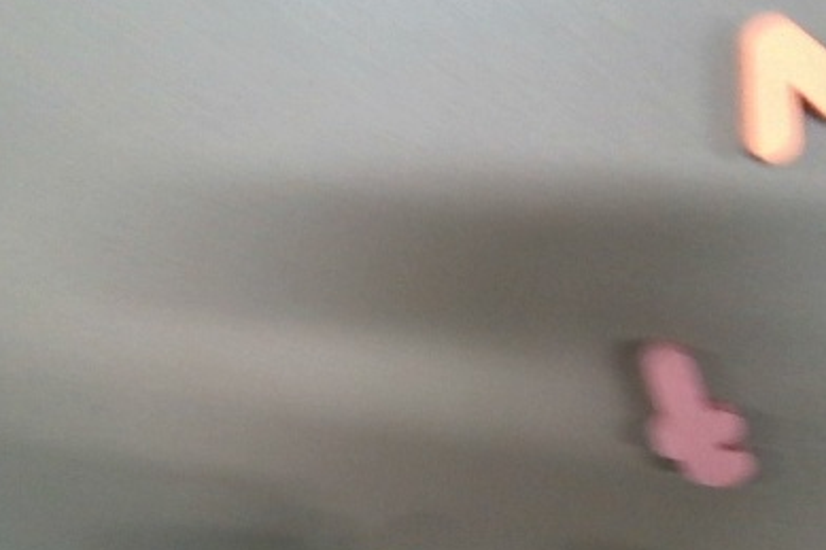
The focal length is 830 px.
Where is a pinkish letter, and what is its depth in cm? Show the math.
Position in the image: (693, 419)
Edges: (637, 362), (738, 484)
Span in pixels = sqrt((738 - 637)**2 + (484 - 362)**2) = 158 px
True span ~ 3.4 cm
Distance from the camera = focal length * true span / span in pixels = 830 * 3.4 / 158 = 17.9 cm
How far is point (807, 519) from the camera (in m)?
0.183
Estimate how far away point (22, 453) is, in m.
0.191
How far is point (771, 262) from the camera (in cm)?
16.7
